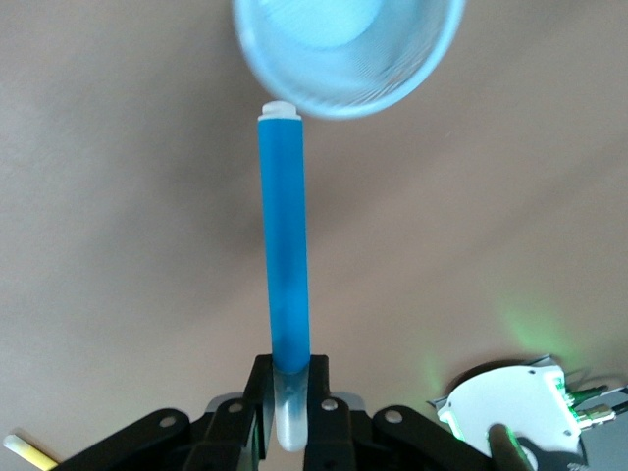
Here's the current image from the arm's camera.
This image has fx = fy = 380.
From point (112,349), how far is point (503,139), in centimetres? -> 45.4
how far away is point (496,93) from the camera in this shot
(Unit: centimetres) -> 27.4
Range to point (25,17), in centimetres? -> 22.1
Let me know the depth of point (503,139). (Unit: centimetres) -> 29.9
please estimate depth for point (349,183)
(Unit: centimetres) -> 31.4
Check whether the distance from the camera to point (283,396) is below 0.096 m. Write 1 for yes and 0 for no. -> 0
